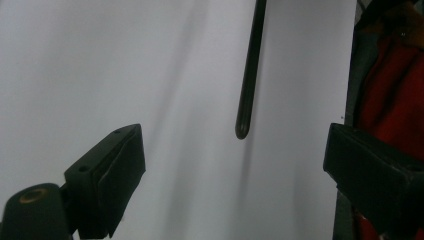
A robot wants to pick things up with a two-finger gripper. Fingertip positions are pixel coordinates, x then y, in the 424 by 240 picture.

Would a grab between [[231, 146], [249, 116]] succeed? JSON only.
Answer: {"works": false, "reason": "finger_hits_object"}

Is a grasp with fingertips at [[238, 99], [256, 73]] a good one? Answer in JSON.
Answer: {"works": false, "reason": "too_narrow"}

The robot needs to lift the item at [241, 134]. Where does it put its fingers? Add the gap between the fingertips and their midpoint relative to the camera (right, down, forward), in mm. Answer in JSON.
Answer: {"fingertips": [[215, 87], [276, 103]], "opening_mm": 52, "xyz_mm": [27, -20, 176]}

